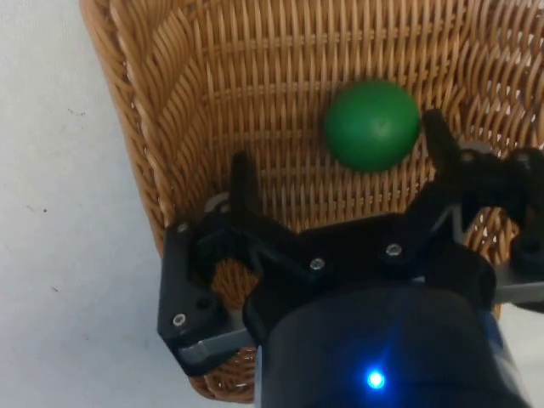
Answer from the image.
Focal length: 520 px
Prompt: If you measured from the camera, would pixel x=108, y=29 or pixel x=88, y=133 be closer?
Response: pixel x=108, y=29

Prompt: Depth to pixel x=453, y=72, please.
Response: about 266 millimeters

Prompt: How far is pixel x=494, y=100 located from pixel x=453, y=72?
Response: about 26 millimeters

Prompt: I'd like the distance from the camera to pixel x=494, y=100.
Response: about 255 millimeters

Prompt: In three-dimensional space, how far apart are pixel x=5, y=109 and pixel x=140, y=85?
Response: about 112 millimeters

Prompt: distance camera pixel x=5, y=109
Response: about 265 millimeters

